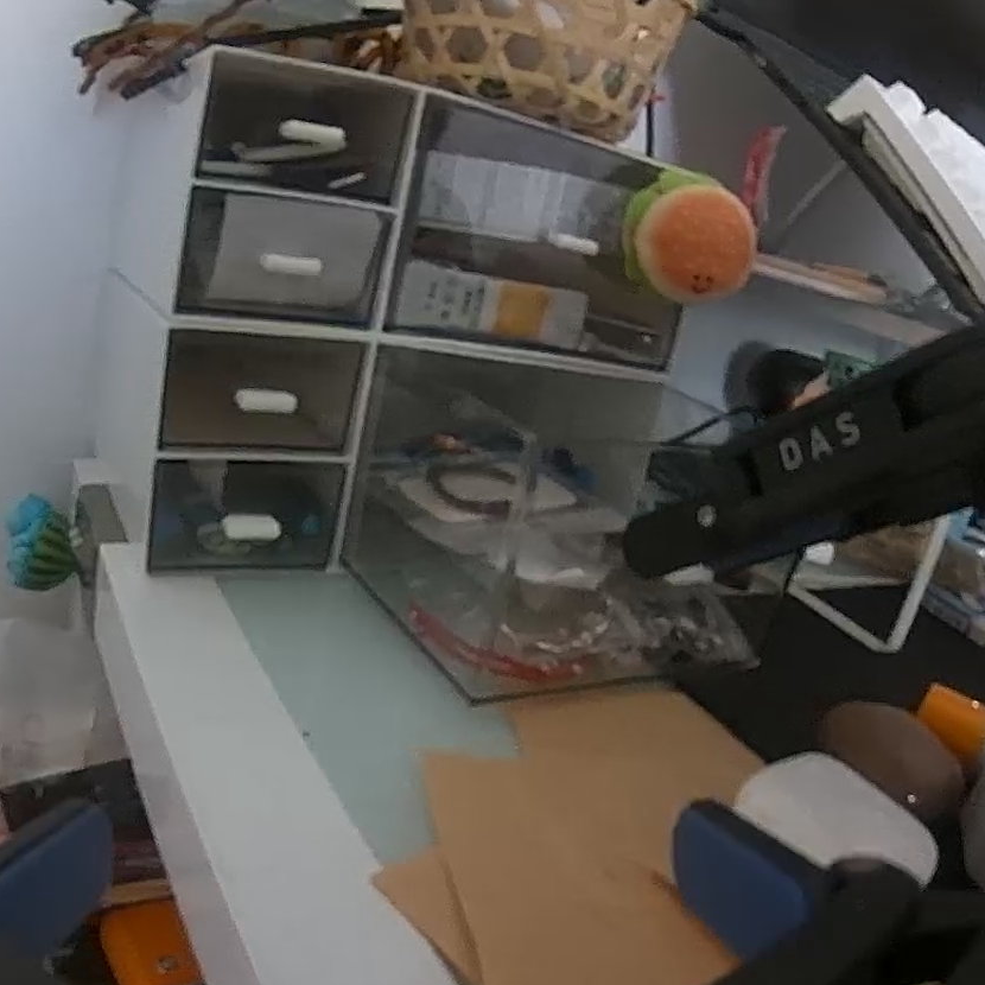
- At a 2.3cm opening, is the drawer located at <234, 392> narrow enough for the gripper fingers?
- No.
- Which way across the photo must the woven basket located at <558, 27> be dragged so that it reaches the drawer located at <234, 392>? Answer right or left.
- Left.
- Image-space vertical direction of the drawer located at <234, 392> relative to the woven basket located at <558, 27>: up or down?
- Down.
